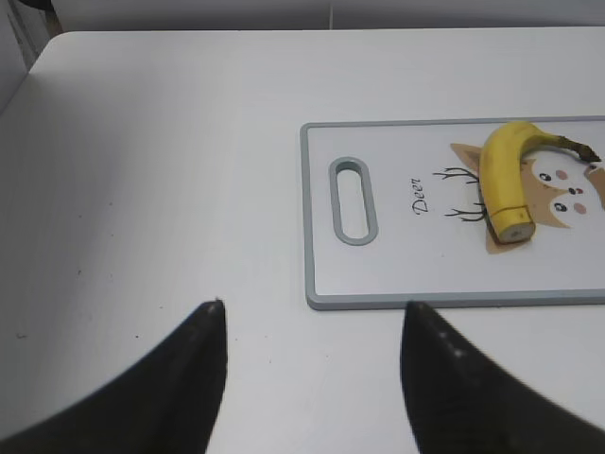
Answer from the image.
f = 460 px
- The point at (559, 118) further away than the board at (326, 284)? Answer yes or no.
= Yes
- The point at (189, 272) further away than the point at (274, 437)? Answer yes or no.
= Yes
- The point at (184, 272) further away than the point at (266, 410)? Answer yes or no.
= Yes
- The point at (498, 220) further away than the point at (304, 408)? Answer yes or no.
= Yes
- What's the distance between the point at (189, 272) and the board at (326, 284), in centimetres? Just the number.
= 11.8
